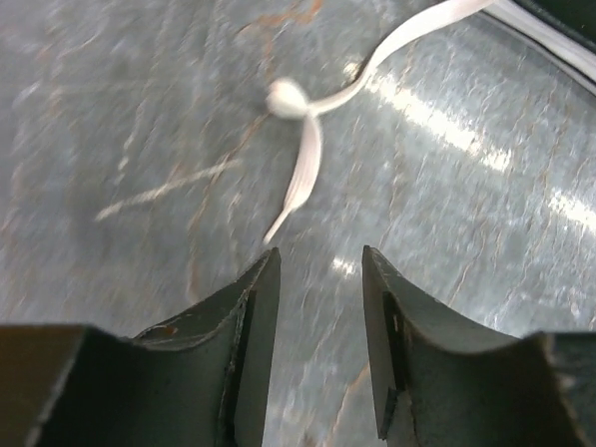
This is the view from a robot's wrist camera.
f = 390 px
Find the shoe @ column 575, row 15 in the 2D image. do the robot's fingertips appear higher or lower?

The robot's fingertips are lower in the 2D image.

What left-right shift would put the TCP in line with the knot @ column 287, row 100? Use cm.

I'd say 1.6 centimeters to the left.

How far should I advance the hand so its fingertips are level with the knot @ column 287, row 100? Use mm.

70 millimeters ahead.

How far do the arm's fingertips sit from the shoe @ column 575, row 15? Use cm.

14.5 centimeters, roughly.

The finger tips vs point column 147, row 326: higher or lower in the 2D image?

The finger tips are higher in the 2D image.

